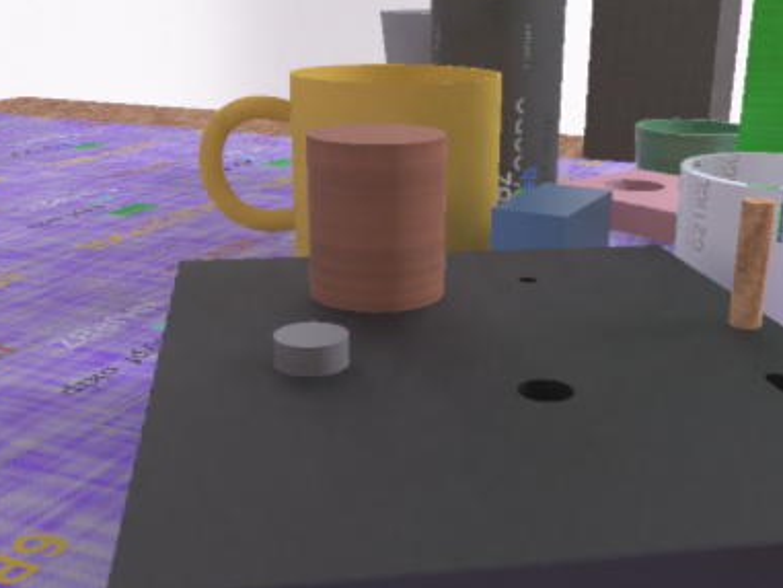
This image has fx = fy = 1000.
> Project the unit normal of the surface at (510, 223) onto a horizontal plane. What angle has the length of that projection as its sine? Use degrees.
89
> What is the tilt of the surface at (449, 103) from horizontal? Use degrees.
90
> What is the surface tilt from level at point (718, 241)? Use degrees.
88
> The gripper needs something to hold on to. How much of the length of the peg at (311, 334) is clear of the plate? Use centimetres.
0.7
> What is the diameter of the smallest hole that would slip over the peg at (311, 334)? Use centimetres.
1.6
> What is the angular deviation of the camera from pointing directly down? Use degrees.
73
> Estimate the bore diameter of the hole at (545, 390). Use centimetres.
1.2
